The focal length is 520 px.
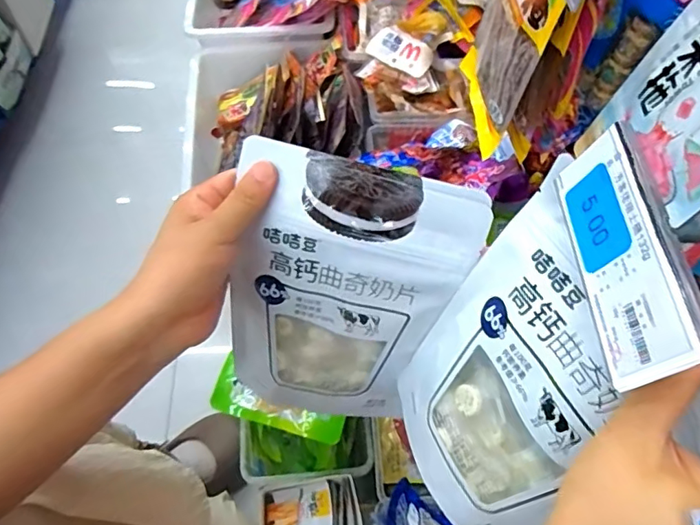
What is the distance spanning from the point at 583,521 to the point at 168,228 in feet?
0.866

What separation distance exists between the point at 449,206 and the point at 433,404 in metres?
0.143

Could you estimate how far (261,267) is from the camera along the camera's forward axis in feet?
1.187

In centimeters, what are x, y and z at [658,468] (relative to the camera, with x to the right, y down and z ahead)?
(12.0, 8.1, 20.5)

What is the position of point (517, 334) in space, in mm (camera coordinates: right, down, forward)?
(96, 41, 300)

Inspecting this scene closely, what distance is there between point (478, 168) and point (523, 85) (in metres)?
0.226

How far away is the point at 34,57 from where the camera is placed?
115.7cm

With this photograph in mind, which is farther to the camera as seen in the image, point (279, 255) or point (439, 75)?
point (439, 75)

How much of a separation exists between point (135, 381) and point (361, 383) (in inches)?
7.08

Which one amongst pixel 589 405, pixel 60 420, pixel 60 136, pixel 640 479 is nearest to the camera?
pixel 640 479

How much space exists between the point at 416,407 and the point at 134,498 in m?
0.264

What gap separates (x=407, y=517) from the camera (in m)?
0.485

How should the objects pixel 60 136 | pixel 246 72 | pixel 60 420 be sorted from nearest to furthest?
pixel 60 420
pixel 246 72
pixel 60 136

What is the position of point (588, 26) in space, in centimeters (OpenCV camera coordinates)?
(19.7, -19.5, 43.6)

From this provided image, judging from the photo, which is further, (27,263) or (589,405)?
(27,263)

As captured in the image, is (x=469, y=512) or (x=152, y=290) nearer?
(x=152, y=290)

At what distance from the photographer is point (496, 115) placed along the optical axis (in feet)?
1.783

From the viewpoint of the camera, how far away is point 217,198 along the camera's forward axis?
0.327 m

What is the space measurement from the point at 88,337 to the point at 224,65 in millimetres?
794

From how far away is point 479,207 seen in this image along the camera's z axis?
1.033 feet

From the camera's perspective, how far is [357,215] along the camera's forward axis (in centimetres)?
33.0

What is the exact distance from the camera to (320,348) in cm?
40.0

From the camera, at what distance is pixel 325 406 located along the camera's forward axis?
0.447 m
